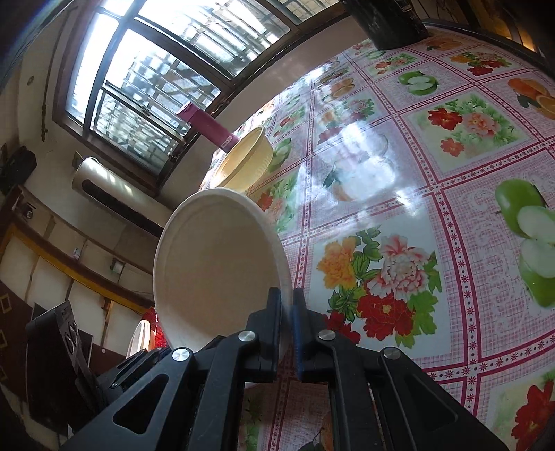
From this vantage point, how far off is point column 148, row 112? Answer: Roughly 131.8cm.
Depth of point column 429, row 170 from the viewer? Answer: I'd estimate 13.2cm.
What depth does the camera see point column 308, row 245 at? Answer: That's 19.1cm.
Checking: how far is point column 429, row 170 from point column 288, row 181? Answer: Best guess: 18.0cm.
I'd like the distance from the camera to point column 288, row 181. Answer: Maybe 27.3cm.
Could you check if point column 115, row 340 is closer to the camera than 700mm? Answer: No.
